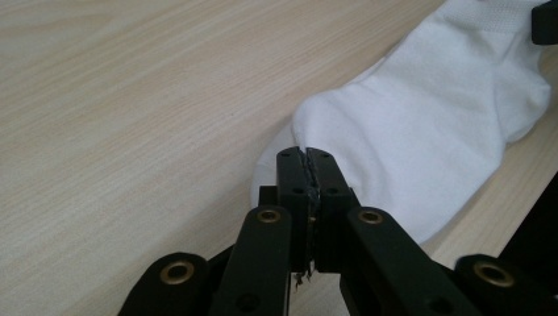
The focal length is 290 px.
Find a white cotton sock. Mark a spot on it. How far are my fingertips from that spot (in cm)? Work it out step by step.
Where the fingertips would meet: at (303, 177), depth ≈ 11.4 cm
White cotton sock: at (415, 127), depth ≈ 15.3 cm
Forward = object depth - fingertip depth = 15.3 - 11.4 = 3.9 cm
Right of the fingertips ≈ 6.4 cm
Down from the fingertips ≈ -2.4 cm
Straight-line distance = √(forward² + right² + down²) = √(3.9² + 6.4² + (-2.4)²) = 7.9 cm
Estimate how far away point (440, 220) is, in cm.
12.6
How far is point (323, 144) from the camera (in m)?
0.118
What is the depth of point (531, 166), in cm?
16.8
